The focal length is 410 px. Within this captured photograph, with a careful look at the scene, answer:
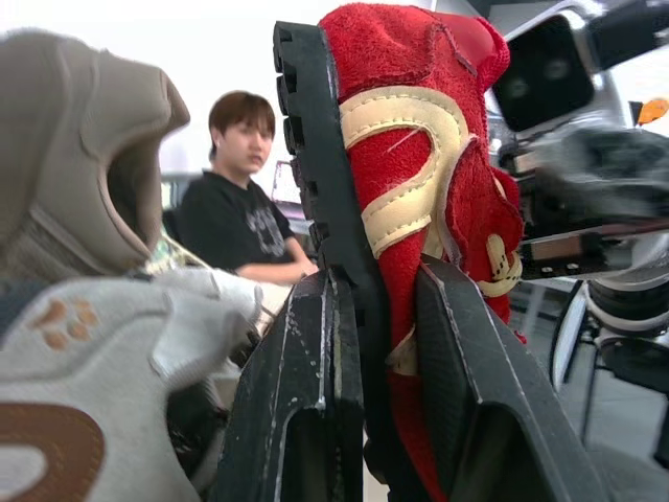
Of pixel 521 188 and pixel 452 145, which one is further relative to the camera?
pixel 521 188

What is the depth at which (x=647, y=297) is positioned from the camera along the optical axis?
27.0cm

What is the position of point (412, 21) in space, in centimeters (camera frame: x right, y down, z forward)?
(1.9, -5.7, 10.2)

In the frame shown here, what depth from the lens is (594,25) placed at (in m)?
0.15

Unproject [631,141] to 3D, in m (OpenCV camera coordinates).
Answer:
(0.098, -0.036, 0.137)

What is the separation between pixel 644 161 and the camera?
130mm

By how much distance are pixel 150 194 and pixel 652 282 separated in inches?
11.83

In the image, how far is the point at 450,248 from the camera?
0.10 meters

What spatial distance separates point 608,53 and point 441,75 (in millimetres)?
99

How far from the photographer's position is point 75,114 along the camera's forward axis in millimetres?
167

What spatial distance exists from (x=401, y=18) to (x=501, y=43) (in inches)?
1.19

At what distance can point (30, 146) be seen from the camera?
0.541ft

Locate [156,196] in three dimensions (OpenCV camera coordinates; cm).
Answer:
(-9.8, -3.1, 22.8)

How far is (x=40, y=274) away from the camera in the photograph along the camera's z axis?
0.572 feet

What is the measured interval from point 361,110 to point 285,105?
0.057 ft

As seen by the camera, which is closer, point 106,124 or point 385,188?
point 385,188

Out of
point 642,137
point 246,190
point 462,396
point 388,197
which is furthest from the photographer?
point 246,190

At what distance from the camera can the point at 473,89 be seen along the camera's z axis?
0.10 metres

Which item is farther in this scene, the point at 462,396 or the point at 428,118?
the point at 428,118

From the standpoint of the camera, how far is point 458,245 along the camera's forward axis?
0.327ft

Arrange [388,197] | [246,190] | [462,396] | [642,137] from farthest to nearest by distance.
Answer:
[246,190] > [642,137] > [388,197] > [462,396]

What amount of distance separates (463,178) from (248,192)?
1196 millimetres

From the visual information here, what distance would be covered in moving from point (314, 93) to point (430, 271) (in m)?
0.05
